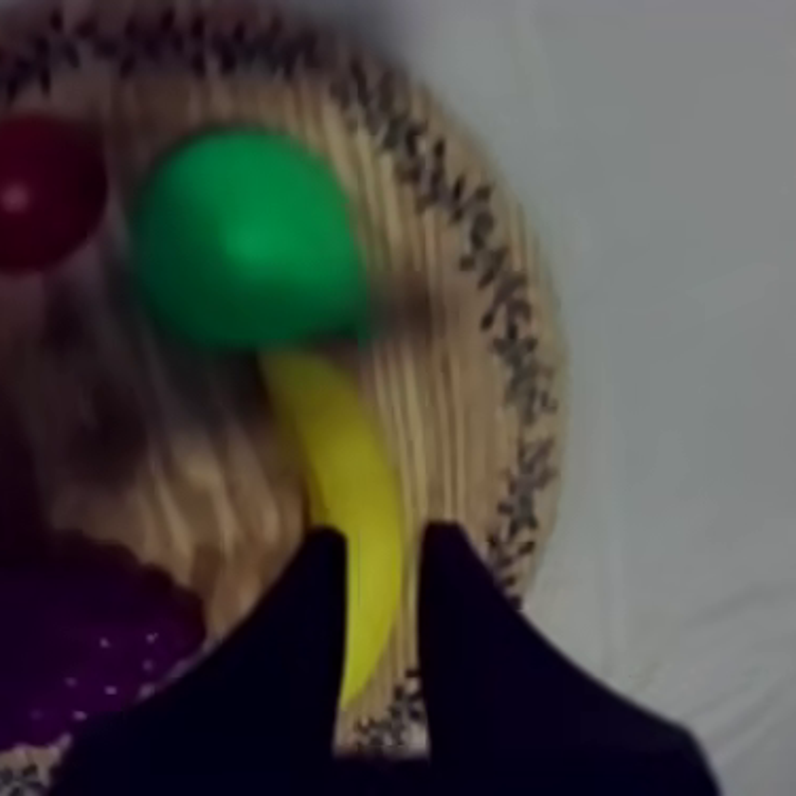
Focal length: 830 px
Would a line sliding down from the top of the photo reach the round green pear before the curved yellow toy banana?
A) yes
B) no
A
Would a small pan to the right move the round green pear closer to the edge of the picture?
A) no
B) yes
B
Pushed sideways the short way to the frame's border, which border does the round green pear hit, right or left?
A) left
B) right
A
